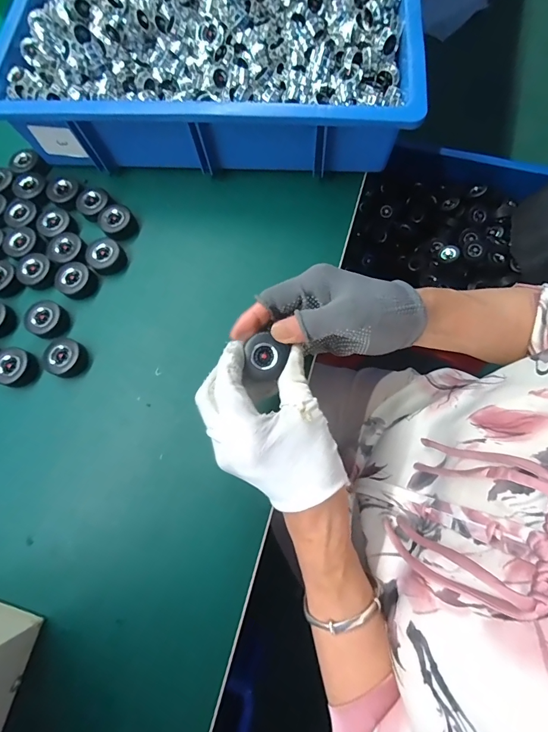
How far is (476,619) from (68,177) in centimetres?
56.3

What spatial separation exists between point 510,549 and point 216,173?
1.444 ft

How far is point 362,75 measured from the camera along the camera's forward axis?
1.168 feet

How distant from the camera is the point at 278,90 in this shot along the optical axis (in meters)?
0.368

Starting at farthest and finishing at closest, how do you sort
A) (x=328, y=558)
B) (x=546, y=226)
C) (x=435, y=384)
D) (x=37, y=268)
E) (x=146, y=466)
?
(x=546, y=226), (x=435, y=384), (x=37, y=268), (x=146, y=466), (x=328, y=558)

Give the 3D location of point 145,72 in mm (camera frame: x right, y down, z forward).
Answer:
(-141, -322, 393)

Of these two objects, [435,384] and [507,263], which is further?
[507,263]

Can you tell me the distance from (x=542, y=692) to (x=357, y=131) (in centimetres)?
41.5

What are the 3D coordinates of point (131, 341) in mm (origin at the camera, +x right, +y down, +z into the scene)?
(-147, -27, 388)

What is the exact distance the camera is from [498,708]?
19.7 cm

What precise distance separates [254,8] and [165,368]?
16.26 inches

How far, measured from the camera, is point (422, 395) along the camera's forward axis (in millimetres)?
464

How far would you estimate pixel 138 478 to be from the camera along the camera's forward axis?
1.167ft

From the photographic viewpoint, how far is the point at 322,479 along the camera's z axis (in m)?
0.263

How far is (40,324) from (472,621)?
1.414ft

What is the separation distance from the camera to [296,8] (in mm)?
384

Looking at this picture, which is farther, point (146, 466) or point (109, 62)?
point (109, 62)

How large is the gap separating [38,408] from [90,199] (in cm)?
23.5

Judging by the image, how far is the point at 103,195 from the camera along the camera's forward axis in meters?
0.420

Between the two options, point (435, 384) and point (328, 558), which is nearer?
point (328, 558)

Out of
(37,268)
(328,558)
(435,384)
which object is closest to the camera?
(328,558)

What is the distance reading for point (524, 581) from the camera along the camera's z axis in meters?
0.208

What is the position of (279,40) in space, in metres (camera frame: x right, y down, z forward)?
(0.006, -0.355, 0.386)
